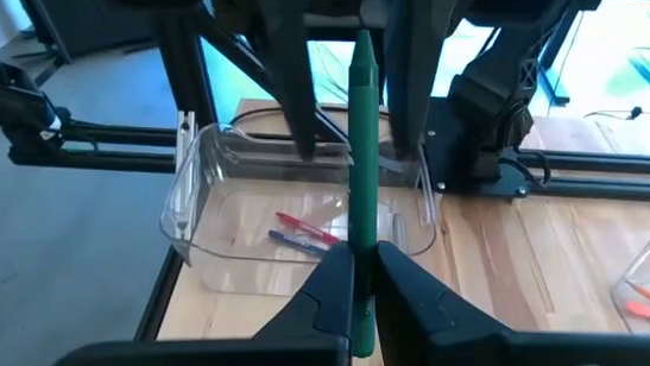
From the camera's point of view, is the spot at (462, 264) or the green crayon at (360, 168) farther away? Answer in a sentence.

I think the spot at (462, 264).

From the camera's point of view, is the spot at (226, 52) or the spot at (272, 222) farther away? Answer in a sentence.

I think the spot at (272, 222).

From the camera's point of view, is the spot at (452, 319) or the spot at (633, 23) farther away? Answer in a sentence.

I think the spot at (633, 23).

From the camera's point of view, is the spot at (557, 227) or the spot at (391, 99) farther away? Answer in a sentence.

I think the spot at (557, 227).

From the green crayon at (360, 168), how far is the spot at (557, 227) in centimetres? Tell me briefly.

Looks like 48.4 cm.

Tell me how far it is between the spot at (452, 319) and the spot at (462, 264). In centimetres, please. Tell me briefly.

Close to 41.0 cm.

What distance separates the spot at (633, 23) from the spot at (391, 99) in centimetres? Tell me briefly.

Roughly 388.7 cm.

